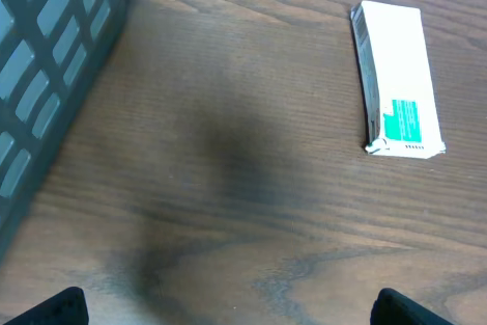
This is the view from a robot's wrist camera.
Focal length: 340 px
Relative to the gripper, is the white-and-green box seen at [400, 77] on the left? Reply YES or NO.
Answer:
NO
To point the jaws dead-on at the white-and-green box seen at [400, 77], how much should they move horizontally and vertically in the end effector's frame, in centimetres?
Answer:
12.8 centimetres right / 3.7 centimetres up
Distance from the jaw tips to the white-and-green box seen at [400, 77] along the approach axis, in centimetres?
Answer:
18.7 centimetres
